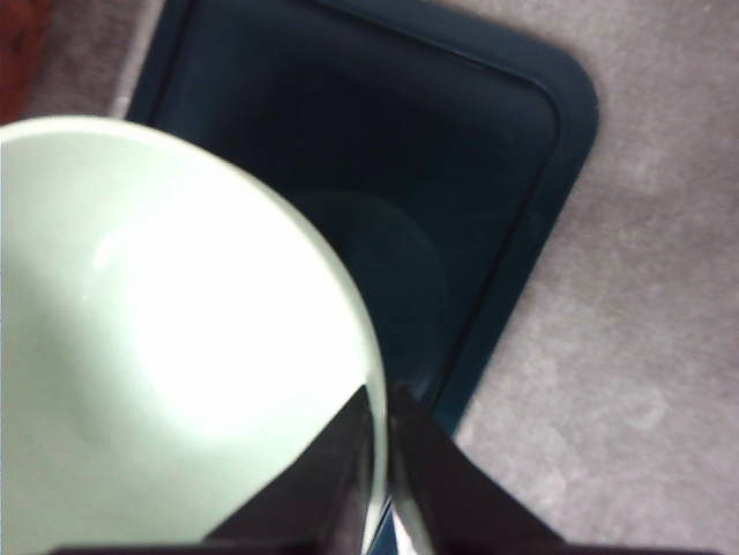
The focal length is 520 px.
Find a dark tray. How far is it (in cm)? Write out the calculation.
Location: (427, 132)
Opposite edges: (144, 67), (536, 256)
Span in the image = sqrt((536 - 144)^2 + (256 - 67)^2) = 435 px
Physical span ≈ 15.8 cm
Distance = focal length * physical span / span in the image = 520 * 15.8 / 435 = 18.9 cm
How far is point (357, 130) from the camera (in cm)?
18.1
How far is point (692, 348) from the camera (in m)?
0.166
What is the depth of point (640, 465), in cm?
17.2
